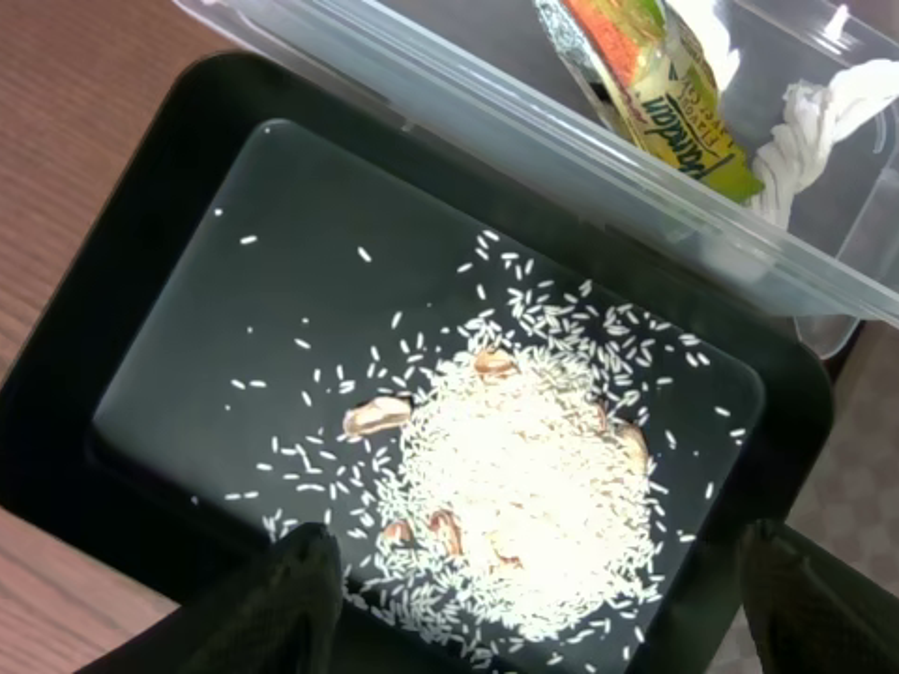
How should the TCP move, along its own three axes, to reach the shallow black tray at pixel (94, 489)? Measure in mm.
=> left 180 mm; down 92 mm; forward 123 mm
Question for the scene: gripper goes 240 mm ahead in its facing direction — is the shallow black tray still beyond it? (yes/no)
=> no
